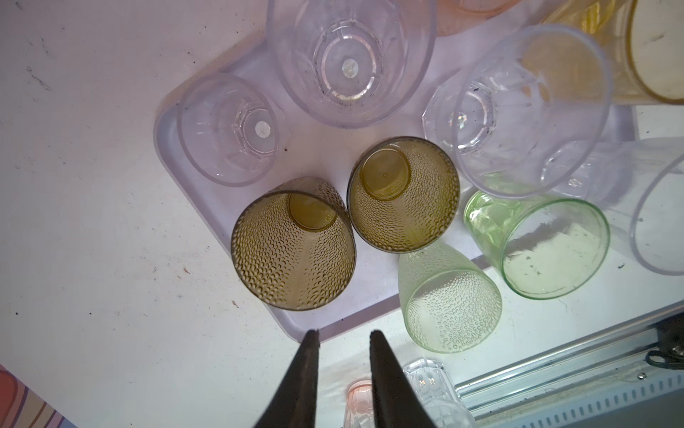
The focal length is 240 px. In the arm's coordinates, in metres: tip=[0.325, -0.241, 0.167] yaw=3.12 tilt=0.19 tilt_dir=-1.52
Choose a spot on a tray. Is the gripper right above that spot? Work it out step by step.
Tray: at (321, 150)
Where the gripper would land: (342, 265)
Gap right in the picture ≈ -0.018 m
Gap up in the picture ≈ 0.064 m
Picture right, in the arm's axes = (cos(yaw), sin(yaw)) = (cos(3.12), sin(3.12)) = (-1.000, 0.022)
Picture up, in the arm's axes = (-sin(yaw), cos(yaw)) = (-0.022, -1.000)
Move = gap right × picture right + gap up × picture up = -0.018 × (-1.000, 0.022) + 0.064 × (-0.022, -1.000) = (0.017, -0.064) m
Target = tip + move = (0.325, -0.241) + (0.017, -0.064) = (0.342, -0.305) m
Length of the move = √(0.017² + (-0.064)²) = 0.066 m
Lined up (within 0.02 m)? 0.066 ≥ 0.02, so no
